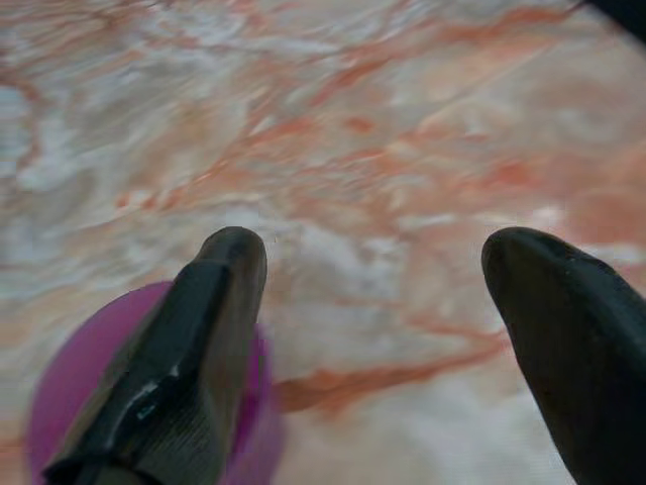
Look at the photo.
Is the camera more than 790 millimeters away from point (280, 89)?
No
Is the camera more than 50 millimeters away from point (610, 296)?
Yes
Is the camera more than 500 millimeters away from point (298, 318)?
No
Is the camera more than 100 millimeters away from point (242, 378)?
No
